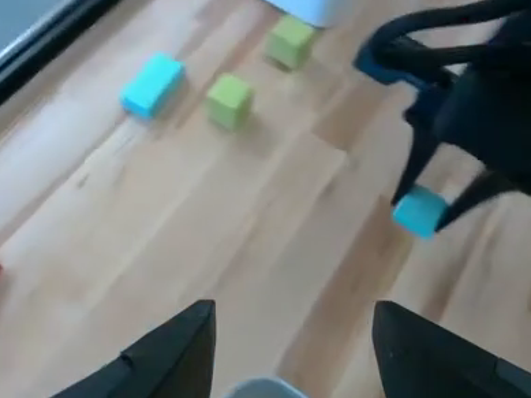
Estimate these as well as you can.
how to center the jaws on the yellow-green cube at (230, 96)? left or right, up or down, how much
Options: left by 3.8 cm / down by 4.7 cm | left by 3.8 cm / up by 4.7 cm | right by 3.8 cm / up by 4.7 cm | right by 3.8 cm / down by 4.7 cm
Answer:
left by 3.8 cm / up by 4.7 cm
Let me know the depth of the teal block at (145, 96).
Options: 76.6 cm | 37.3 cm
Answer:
37.3 cm
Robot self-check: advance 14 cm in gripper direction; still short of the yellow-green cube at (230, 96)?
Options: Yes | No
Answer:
Yes
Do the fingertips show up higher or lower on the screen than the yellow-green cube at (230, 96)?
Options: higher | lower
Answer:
lower
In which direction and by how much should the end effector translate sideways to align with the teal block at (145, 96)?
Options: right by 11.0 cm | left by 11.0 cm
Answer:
left by 11.0 cm
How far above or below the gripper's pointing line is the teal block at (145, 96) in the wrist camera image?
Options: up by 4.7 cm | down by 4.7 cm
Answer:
up by 4.7 cm
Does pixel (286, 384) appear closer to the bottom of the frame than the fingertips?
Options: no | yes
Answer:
yes
